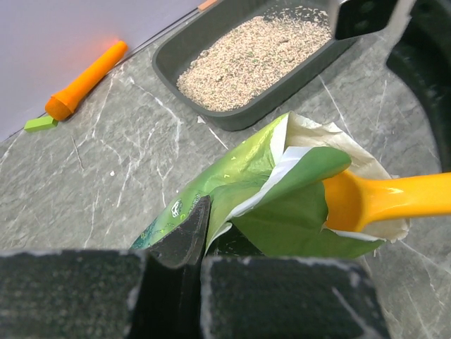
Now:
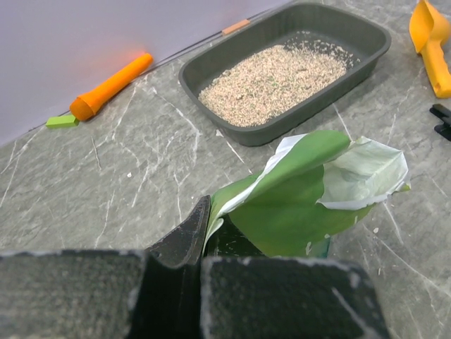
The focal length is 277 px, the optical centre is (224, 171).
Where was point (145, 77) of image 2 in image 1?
[121, 67]
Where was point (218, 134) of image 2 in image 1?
[199, 121]
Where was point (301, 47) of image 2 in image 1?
[282, 16]
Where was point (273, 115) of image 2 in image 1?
[255, 94]
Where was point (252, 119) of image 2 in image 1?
[234, 101]
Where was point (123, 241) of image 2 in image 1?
[111, 243]
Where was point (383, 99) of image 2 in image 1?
[373, 65]
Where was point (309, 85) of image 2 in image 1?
[292, 58]
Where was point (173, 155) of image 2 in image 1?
[155, 147]
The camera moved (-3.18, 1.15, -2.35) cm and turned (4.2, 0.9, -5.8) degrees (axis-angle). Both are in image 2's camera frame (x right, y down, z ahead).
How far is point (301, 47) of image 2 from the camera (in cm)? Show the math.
Match in image 1: (282, 16)
Lens distortion: small
Without the rotation = (282, 16) rotated by (-4.2, -0.9, 5.8) degrees = (289, 48)
Parallax in x = 289 − 301 = -12 px
Pixels from centre = 289 − 224 = 65 px
Depth = (focal length × move right − pixels from centre × move ahead) ÷ parallax = (277 × (-3.18) − 65 × (-2.35)) ÷ (-12) = (-880.86 − (-152.75)) ÷ (-12) = -728.11 ÷ (-12) = 60.7 cm
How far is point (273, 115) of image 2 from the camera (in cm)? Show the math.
Match in image 1: (255, 94)
Lens distortion: small
Without the rotation = (255, 94) rotated by (-4.2, -0.9, 5.8) degrees = (257, 119)
Parallax in x = 257 − 273 = -16 px
Pixels from centre = 257 − 224 = 33 px
Depth = (focal length × move right − pixels from centre × move ahead) ÷ parallax = (277 × (-3.18) − 33 × (-2.35)) ÷ (-16) = (-880.86 − (-77.55)) ÷ (-16) = -803.31 ÷ (-16) = 50.2 cm
